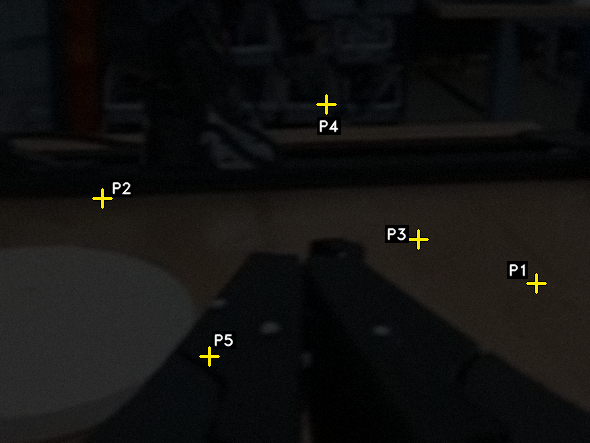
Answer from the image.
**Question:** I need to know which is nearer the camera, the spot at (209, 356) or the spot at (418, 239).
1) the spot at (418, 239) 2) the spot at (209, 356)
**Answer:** 2

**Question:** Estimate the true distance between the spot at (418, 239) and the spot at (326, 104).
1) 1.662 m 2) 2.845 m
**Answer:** 1

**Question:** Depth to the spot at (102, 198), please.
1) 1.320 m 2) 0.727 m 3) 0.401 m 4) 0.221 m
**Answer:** 2

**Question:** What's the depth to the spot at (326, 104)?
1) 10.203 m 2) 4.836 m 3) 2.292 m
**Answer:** 3

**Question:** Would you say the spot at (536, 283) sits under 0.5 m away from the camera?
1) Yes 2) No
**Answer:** 2

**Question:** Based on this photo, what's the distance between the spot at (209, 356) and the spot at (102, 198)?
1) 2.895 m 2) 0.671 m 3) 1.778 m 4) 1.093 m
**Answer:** 2

